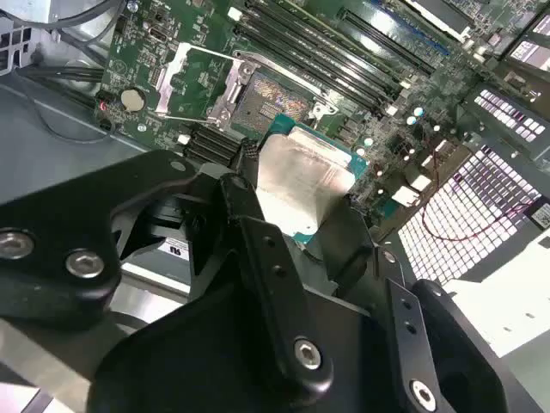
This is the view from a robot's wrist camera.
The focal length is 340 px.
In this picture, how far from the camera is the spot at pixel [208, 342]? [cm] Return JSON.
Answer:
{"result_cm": 6.4}
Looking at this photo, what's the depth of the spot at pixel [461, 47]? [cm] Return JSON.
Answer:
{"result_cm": 21.7}
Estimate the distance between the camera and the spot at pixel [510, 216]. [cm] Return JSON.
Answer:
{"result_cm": 23.3}
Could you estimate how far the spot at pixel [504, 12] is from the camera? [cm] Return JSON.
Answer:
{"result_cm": 25.4}
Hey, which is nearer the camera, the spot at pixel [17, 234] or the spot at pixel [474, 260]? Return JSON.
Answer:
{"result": "spot at pixel [17, 234]"}
